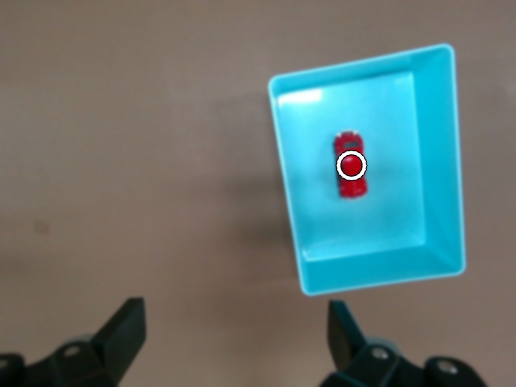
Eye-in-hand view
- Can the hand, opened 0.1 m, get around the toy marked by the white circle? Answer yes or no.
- Yes.
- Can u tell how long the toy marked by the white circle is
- Roughly 0.111 m.
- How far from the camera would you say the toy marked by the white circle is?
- Roughly 0.491 m.
